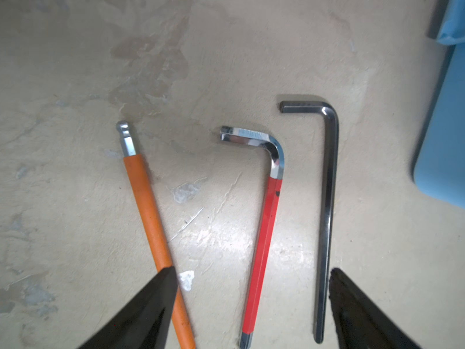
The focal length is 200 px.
[request] Going 0.095 metres along the direction the fingers point: short of the plain black hex key at column 329, row 196 still?
[reply] No.
[request] Where does the red-sleeved chrome hex key at column 268, row 217 sit laterally compared with the fingertips?
[reply] Maybe 0.014 metres to the right.
[request] How far left/right must the TCP travel to sit in line with the plain black hex key at column 329, row 196?
[reply] Best guess: 0.066 metres to the right.
[request] Does the end effector need a leftward or rightward shift to align with the orange-sleeved hex key at column 146, row 205?
[reply] Pretty sure it's left.
[request] Along the approach vector, what's the offset from the TCP to the orange-sleeved hex key at column 146, row 205?
[reply] 0.052 metres along the approach axis.
[request] How far is it, along the gripper's heading, from the fingertips to the red-sleeved chrome hex key at column 268, row 217?
[reply] Approximately 0.058 metres.
